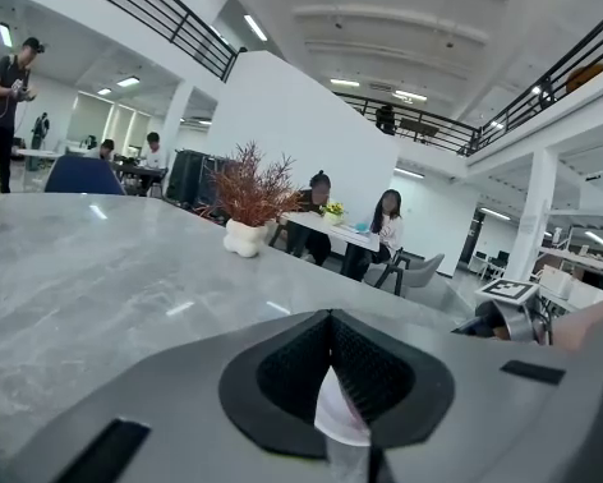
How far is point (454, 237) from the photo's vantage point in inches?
168.13

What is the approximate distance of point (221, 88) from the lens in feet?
10.846

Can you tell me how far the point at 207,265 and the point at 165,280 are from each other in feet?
0.331

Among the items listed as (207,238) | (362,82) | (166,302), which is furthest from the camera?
(362,82)

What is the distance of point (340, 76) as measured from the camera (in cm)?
563.9

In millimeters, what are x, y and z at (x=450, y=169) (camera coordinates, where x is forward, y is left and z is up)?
(3245, -3182, 1497)

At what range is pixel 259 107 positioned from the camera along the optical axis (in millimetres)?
3097

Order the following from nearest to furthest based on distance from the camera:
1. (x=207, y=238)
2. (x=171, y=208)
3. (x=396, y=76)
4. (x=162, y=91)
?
(x=207, y=238) < (x=171, y=208) < (x=162, y=91) < (x=396, y=76)

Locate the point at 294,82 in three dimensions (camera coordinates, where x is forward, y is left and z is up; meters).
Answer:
(2.821, 0.200, 2.852)

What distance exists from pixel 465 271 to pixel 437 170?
3.489 meters

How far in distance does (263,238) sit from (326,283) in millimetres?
197

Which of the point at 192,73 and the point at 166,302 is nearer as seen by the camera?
the point at 166,302

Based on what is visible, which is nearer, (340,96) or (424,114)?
(424,114)

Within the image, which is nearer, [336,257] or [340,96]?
[336,257]

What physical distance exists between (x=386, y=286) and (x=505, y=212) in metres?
5.985

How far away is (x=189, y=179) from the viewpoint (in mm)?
3039

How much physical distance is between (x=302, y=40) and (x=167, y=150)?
548.8 centimetres

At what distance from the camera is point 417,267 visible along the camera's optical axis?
5.142 feet

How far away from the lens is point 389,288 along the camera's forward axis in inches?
51.31

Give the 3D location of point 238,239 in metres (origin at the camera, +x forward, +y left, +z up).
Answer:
(0.460, 0.152, 0.003)

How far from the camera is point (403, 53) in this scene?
11.625ft

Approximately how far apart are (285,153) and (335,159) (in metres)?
0.856

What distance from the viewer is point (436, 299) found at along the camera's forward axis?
2.584m
